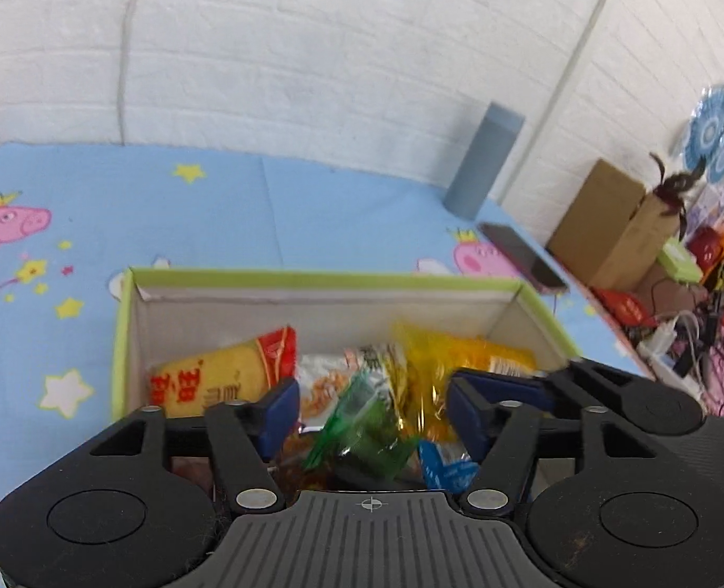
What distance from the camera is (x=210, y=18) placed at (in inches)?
14.56

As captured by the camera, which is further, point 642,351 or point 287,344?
point 642,351

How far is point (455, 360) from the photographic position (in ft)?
0.74

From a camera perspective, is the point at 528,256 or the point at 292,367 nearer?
the point at 292,367

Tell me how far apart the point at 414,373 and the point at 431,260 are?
25.4 centimetres

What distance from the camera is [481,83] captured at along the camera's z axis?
540 millimetres

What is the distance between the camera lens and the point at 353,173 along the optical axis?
0.58m

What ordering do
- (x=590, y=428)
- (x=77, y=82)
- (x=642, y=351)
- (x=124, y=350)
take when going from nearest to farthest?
(x=590, y=428) < (x=124, y=350) < (x=77, y=82) < (x=642, y=351)

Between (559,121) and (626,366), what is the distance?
46.9cm

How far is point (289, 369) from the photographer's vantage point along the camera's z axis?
19.0 cm

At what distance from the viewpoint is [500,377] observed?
0.19 meters

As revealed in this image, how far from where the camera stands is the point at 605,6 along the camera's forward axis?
451 mm

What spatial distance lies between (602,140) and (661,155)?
28.7cm

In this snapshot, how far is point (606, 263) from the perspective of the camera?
28.64 inches

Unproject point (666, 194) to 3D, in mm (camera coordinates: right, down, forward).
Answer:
(666, -220, 649)

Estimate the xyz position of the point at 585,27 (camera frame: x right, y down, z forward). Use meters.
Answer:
(0.390, -0.475, 0.489)

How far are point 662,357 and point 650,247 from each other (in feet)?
0.87

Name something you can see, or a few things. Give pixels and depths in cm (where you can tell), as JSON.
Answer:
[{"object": "green box", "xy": [123, 342], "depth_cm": 14.4}, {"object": "green snack packet", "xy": [362, 431]}, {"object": "blue cartoon tabletop", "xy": [315, 200], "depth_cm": 47.9}]
